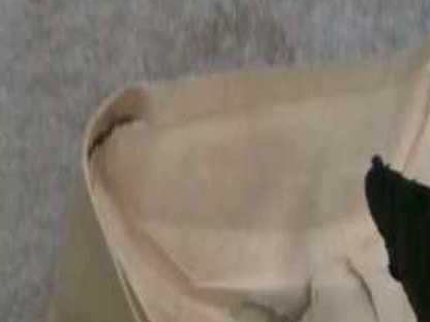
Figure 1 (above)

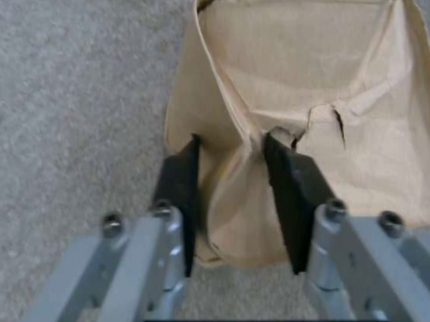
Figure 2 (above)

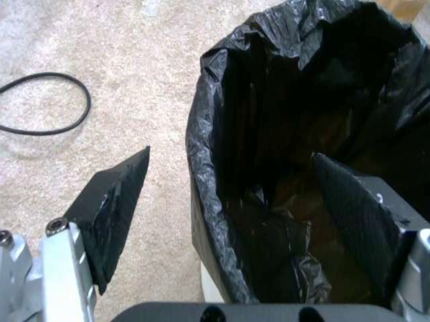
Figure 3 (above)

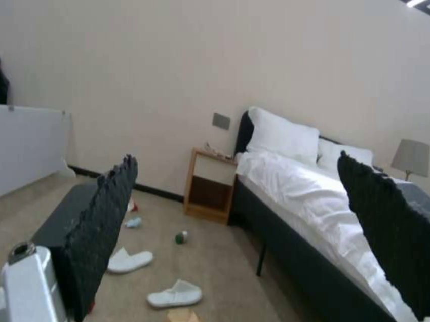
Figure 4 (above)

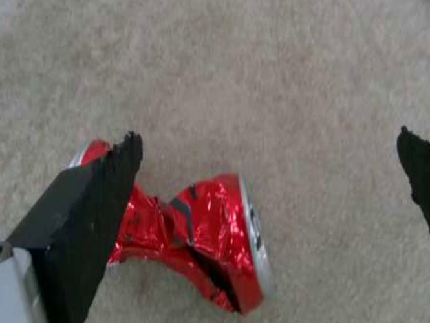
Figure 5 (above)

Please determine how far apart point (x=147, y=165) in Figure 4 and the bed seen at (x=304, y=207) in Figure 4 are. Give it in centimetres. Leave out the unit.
165.9
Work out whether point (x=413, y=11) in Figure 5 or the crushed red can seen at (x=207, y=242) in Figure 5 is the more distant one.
point (x=413, y=11) in Figure 5
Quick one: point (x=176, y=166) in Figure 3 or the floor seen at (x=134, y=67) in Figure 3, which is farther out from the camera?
floor seen at (x=134, y=67) in Figure 3
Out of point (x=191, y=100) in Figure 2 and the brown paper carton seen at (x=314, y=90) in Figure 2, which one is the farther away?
brown paper carton seen at (x=314, y=90) in Figure 2
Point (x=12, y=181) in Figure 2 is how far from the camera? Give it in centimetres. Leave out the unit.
13.9
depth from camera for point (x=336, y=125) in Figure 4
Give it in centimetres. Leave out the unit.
269.7
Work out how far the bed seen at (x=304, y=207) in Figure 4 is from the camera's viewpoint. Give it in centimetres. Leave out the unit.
114.1
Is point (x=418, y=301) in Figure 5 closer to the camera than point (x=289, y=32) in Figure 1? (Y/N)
Y
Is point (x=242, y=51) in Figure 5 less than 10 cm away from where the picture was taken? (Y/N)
N
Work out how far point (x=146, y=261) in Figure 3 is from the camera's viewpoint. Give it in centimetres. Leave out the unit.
34.8
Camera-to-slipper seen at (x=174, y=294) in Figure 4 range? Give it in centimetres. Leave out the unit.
108.8
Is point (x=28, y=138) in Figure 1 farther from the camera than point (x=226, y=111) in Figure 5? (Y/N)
N
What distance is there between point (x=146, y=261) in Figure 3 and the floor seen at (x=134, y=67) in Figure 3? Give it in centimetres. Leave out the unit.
34.5
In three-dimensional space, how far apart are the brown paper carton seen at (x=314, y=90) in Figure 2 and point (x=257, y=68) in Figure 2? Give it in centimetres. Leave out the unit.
4.3
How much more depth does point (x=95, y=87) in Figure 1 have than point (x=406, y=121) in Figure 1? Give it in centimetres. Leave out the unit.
4.2
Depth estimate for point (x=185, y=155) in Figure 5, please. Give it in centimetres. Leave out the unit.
21.7
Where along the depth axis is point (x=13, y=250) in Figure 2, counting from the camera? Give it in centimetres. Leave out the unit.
13.7
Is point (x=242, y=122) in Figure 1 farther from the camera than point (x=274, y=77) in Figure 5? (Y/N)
N
